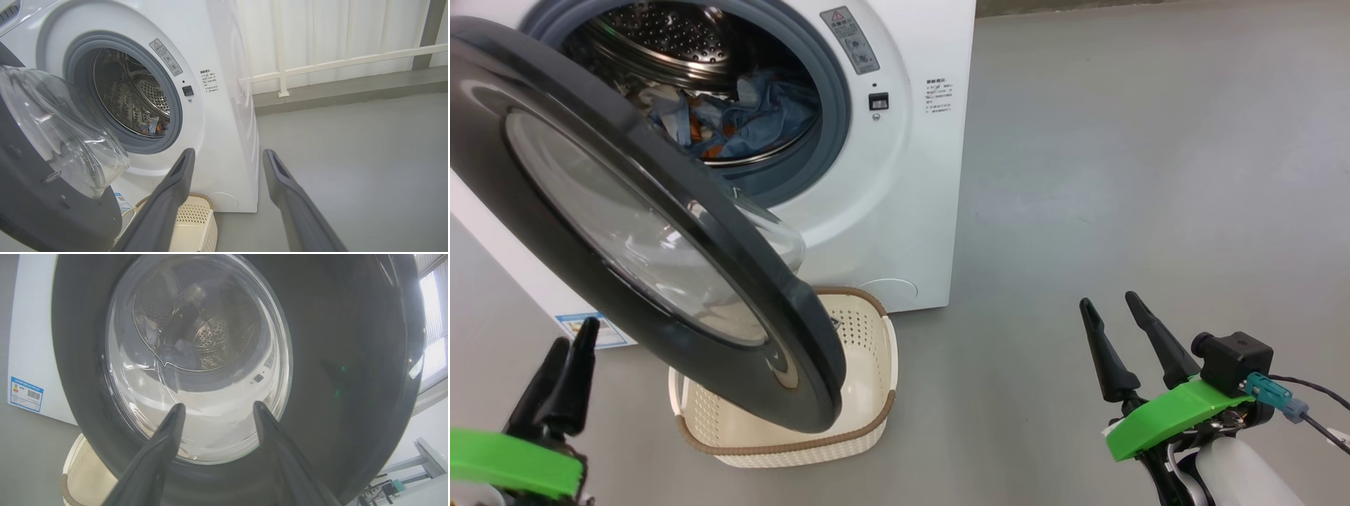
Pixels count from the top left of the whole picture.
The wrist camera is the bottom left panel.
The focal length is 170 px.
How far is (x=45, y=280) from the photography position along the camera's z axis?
243 mm

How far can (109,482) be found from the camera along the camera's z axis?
454 mm

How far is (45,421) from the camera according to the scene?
1.465ft

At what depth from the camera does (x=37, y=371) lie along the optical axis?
1.136ft

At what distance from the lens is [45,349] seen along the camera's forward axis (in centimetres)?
31.6

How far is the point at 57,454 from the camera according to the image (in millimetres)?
422

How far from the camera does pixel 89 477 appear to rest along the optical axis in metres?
0.433

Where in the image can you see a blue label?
(27, 393)

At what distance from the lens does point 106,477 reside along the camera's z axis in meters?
0.461
